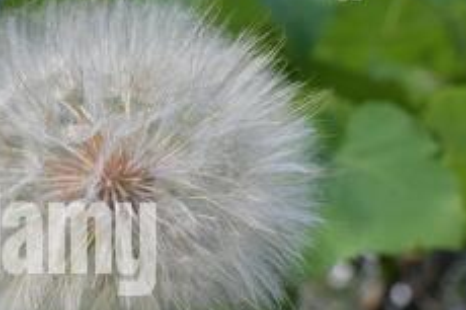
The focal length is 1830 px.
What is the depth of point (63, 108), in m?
0.365
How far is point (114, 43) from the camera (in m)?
0.375
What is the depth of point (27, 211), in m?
0.356
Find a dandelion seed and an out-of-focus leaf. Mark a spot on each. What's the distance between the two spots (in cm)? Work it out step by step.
Dandelion seed: at (116, 152), depth ≈ 36.0 cm
Out-of-focus leaf: at (387, 189), depth ≈ 57.1 cm
Difference across the image ≈ 9.3 cm
Depth difference = 57.1 - 36.0 = 21.1 cm
Total distance = sqrt(difference across the image^2 + depth difference^2) = sqrt(9.3^2 + 21.1^2) = 23.1 cm
